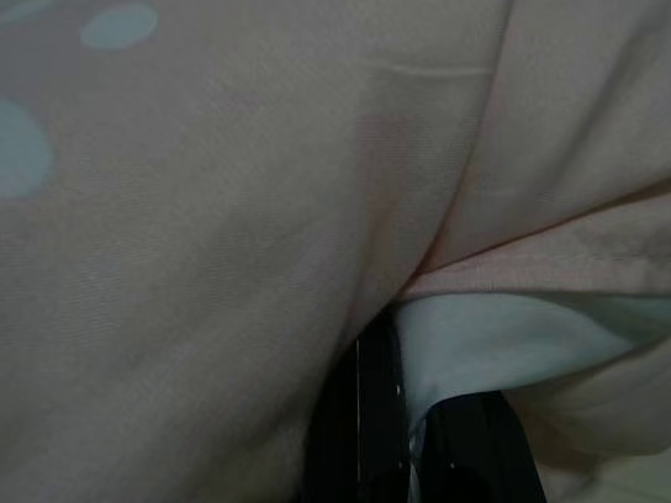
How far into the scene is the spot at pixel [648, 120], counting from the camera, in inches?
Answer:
3.3 in
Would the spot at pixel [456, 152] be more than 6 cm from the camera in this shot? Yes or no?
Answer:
yes
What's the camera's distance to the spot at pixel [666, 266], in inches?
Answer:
3.4 in
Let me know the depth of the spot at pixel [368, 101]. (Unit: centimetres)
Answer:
6.7 cm
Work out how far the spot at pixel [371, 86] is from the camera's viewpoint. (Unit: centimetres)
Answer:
6.7 cm
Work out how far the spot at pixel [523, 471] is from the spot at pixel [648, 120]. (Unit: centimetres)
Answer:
6.2 cm
